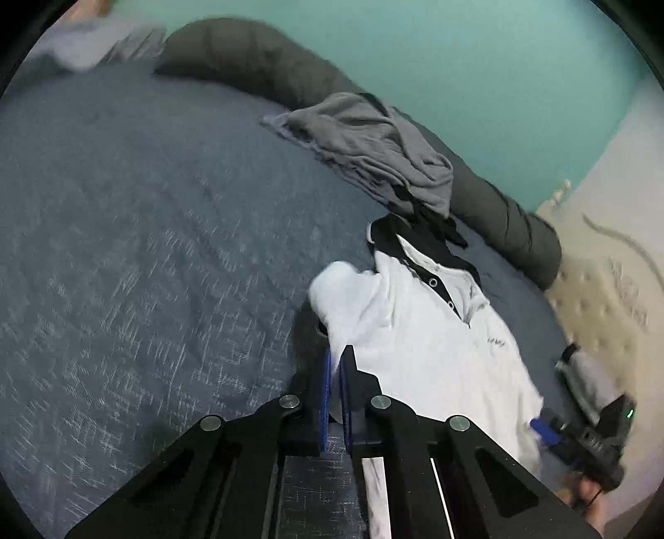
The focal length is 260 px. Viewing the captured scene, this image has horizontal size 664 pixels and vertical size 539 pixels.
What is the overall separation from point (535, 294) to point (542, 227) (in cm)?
29.3

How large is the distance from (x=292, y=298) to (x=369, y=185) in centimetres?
34.0

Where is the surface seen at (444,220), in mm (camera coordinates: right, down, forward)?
(291, -162, 595)

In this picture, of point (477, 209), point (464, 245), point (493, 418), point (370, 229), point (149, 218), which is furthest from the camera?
point (477, 209)

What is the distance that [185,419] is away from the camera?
10.4cm

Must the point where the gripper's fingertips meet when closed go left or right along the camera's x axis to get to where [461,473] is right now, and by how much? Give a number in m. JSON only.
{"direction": "right", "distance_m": 0.033}

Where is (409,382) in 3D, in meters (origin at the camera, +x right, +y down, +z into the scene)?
(0.066, 0.084, 0.197)

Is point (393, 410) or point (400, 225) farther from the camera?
point (400, 225)

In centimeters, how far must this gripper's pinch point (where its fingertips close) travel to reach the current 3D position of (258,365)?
5.0

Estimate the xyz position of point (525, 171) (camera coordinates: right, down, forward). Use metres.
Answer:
(0.970, -0.562, 0.901)

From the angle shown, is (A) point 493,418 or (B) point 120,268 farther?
(A) point 493,418

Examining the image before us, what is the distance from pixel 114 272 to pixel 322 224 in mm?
220

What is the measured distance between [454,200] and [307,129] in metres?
0.541

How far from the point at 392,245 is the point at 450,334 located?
5.28 inches

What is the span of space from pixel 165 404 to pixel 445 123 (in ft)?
3.762

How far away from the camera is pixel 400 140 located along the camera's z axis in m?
0.498

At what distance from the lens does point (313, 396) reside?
0.269 feet

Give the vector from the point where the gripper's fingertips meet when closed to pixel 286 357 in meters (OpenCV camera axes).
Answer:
(-0.029, 0.014, 0.031)

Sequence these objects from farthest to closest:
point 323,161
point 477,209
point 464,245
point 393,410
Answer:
point 477,209
point 464,245
point 323,161
point 393,410

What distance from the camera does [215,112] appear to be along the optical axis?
33.9cm

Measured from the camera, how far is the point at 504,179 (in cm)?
95.3

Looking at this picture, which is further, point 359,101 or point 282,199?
point 359,101

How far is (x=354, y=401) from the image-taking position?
8.2 cm

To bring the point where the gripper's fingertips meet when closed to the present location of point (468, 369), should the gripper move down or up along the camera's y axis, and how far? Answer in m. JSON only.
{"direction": "down", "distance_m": 0.066}

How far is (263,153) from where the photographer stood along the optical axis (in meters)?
0.330

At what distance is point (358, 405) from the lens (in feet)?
0.261

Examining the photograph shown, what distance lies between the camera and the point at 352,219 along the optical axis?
0.337 meters
